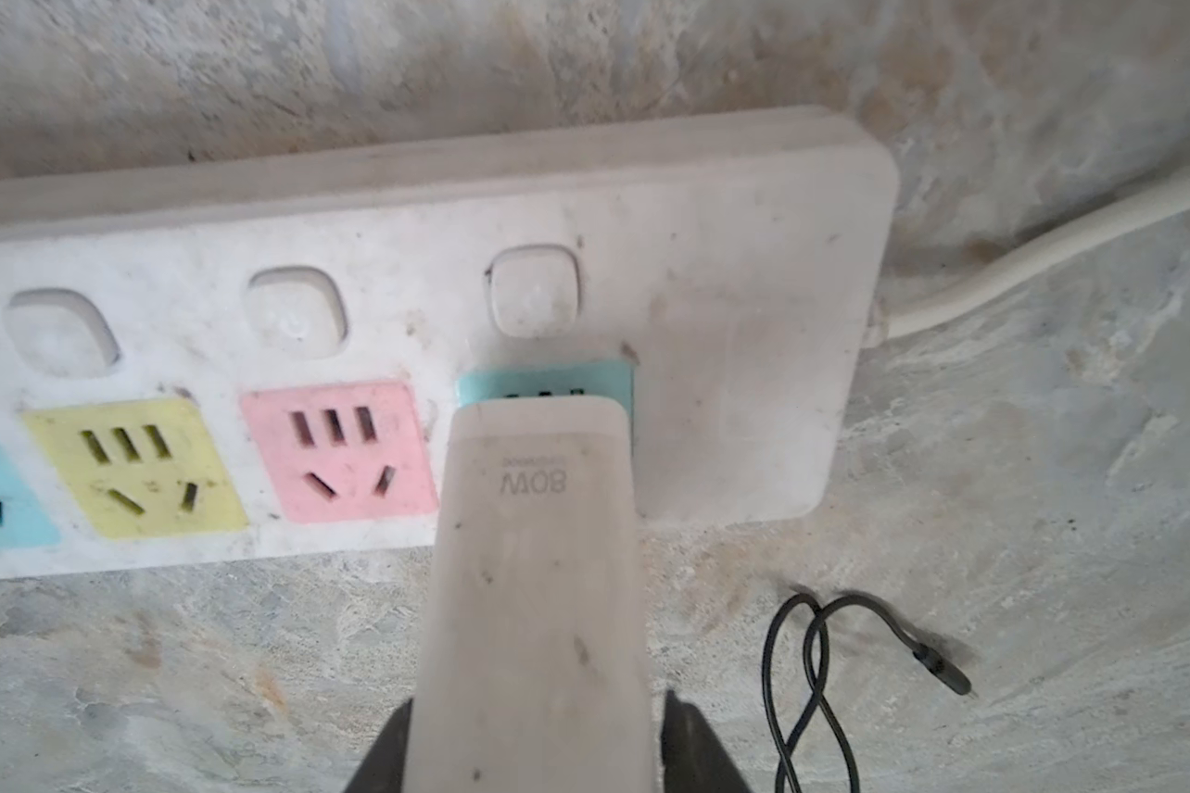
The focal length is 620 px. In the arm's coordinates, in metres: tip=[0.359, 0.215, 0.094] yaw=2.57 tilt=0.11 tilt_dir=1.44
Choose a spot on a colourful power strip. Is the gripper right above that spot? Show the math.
Colourful power strip: pixel (748, 366)
Where the gripper would land: (540, 407)
Error right in the picture: about 0.038 m
Error up in the picture: about 0.033 m
Picture right, in the arm's axes = (cos(yaw), sin(yaw)) = (cos(2.57), sin(2.57)) = (-0.841, 0.541)
Picture up, in the arm's axes = (-sin(yaw), cos(yaw)) = (-0.541, -0.841)
Move = error right * picture right + error up * picture up = 0.038 * (-0.841, 0.541) + 0.033 * (-0.541, -0.841) = (-0.050, -0.007) m
New position = tip + move = (0.359, 0.215) + (-0.050, -0.007) = (0.309, 0.208) m
Distance to move = sqrt((-0.050)^2 + (-0.007)^2) = 0.050 m
Lined up (within 0.02 m)? 0.050 >= 0.02, so no
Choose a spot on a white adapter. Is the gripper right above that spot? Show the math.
White adapter: pixel (537, 577)
Where the gripper would land: (540, 407)
Error right in the picture: about -0.003 m
Error up in the picture: about 0.027 m (as if seen from straight overhead; perspective puts the point's pixel below the landing spot)
Picture right, in the arm's axes = (cos(yaw), sin(yaw)) = (cos(2.57), sin(2.57)) = (-0.841, 0.541)
Picture up, in the arm's axes = (-sin(yaw), cos(yaw)) = (-0.541, -0.841)
Move = error right * picture right + error up * picture up = -0.003 * (-0.841, 0.541) + 0.027 * (-0.541, -0.841) = (-0.012, -0.024) m
New position = tip + move = (0.359, 0.215) + (-0.012, -0.024) = (0.347, 0.191) m
Distance to move = sqrt((-0.012)^2 + (-0.024)^2) = 0.027 m
Lined up (within 0.02 m)? 0.027 >= 0.02, so no
